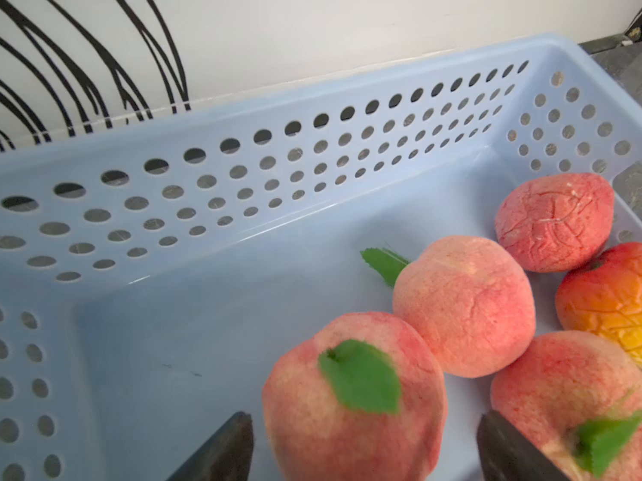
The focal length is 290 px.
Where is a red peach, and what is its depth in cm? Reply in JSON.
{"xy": [356, 460], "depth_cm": 8.4}
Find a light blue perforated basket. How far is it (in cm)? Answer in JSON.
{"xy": [156, 253], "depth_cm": 15.4}
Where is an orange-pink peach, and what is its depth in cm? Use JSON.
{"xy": [463, 296], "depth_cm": 12.4}
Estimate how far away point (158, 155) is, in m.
0.114
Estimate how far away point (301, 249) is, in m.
0.184
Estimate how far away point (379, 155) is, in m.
0.187
